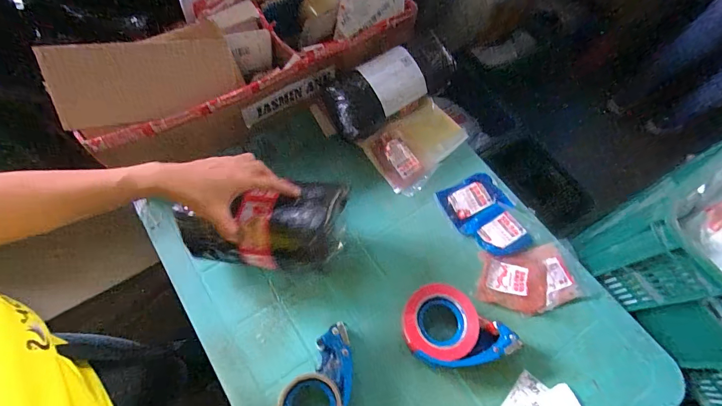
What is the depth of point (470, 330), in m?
0.53
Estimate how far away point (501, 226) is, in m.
0.64
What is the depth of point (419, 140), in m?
0.69
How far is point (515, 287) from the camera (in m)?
0.60
